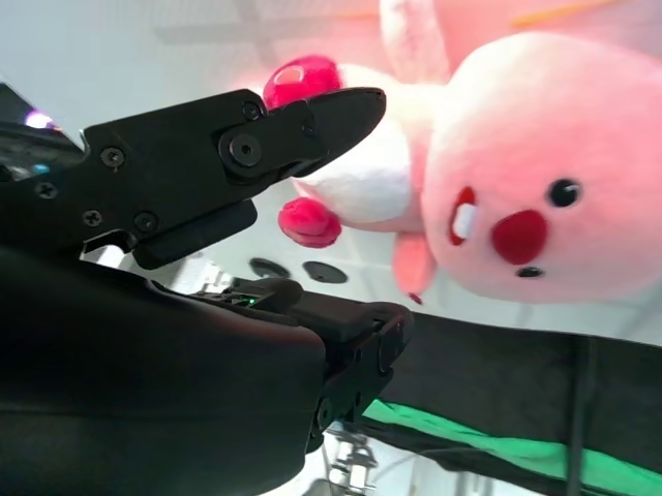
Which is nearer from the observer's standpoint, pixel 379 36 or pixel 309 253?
pixel 379 36

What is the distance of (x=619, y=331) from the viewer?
1.449ft

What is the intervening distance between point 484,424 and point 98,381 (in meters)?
0.91

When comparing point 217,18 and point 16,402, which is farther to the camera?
point 217,18

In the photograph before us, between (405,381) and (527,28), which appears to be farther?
(405,381)

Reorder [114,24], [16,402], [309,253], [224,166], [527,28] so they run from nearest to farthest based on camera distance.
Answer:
[16,402], [224,166], [527,28], [114,24], [309,253]

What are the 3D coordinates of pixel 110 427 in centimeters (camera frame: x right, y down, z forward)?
(-3.1, 2.4, 5.6)

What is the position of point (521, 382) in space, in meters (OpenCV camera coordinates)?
(0.384, 0.270, 0.828)

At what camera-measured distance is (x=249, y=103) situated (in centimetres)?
8.4

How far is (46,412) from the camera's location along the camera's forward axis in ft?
0.17

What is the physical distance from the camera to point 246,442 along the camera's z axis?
0.07m

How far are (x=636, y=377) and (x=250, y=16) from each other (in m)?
0.85

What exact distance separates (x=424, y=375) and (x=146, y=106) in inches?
31.84

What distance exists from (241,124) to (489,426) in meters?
0.89

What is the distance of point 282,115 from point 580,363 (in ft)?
2.93

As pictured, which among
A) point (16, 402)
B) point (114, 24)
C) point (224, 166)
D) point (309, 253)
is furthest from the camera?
point (309, 253)

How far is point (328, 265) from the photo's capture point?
49.1 centimetres

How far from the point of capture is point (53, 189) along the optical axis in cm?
6.1

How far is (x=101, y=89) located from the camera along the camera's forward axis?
0.979 feet

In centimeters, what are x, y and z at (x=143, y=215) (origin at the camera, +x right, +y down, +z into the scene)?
(-3.3, -0.6, 7.0)

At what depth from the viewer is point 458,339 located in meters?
0.92

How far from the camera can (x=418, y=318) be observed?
3.203 ft

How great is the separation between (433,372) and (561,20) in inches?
33.09
